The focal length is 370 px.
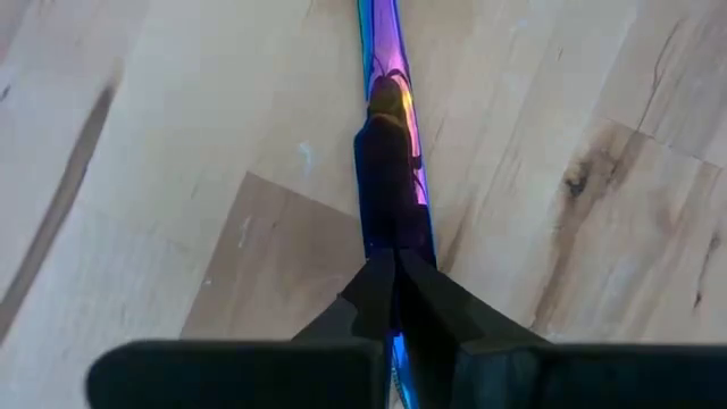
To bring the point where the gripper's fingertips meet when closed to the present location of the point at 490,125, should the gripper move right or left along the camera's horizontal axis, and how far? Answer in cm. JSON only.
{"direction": "right", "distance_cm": 2.7}

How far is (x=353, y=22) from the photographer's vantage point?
0.104m

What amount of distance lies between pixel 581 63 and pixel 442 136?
4.6 cm

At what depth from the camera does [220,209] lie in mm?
106

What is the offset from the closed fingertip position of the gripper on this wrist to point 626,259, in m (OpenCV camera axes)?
(0.070, -0.001, 0.002)

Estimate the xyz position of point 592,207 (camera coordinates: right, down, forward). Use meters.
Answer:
(0.069, 0.001, 0.109)

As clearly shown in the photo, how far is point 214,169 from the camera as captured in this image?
0.105 meters

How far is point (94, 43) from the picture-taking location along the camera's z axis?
0.102 m

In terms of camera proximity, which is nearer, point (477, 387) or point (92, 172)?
point (477, 387)

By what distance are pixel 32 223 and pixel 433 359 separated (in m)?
0.116

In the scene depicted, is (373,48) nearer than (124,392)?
No

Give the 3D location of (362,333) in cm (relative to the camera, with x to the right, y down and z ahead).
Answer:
(0.0, 2.1, 6.0)

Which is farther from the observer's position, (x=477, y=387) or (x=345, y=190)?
(x=345, y=190)

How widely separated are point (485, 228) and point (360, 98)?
53 millimetres

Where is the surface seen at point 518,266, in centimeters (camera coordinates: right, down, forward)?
(4.7, 1.9, 11.0)

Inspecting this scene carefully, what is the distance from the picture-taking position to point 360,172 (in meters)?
0.104

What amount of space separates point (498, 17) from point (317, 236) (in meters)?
0.082

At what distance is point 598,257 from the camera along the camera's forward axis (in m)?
0.111

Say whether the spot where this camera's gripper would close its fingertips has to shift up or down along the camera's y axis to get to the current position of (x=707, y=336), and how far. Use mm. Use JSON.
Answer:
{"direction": "down", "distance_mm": 23}

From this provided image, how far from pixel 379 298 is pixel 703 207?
0.108 metres

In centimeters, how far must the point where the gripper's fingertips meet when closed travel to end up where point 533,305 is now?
4.3

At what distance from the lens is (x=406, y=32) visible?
0.343 feet

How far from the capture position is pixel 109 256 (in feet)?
0.346

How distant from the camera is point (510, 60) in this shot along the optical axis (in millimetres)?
106
